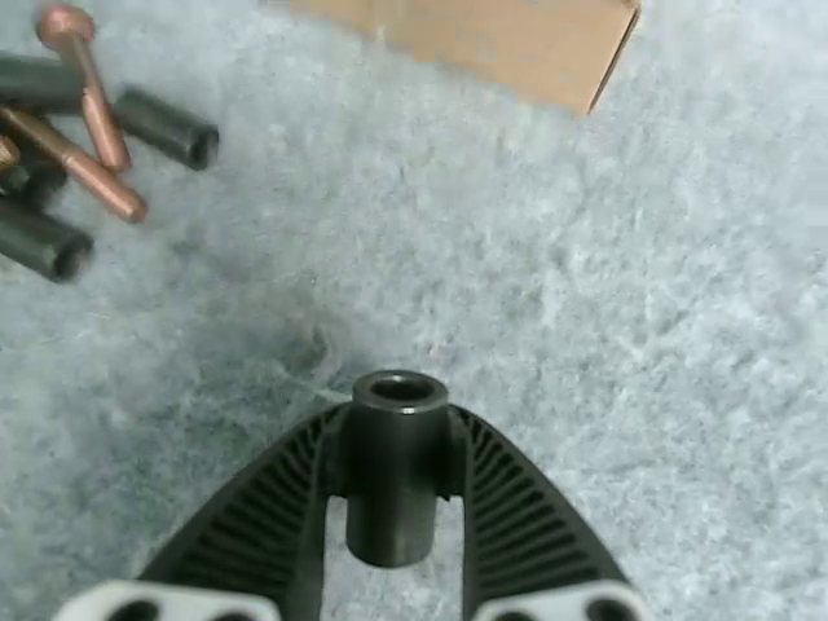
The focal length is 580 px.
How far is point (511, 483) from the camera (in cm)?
9.9
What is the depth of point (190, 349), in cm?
18.5
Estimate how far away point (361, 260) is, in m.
0.204
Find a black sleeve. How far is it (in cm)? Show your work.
Location: (392, 498)
Edges: (396, 567), (402, 371)
Span in the image = √((402 - 396)² + (567 - 371)²) = 196 px
Real span ≈ 3.8 cm
Distance from the camera = focal length × real span / span in the image = 580 × 3.8 / 196 = 11.2 cm
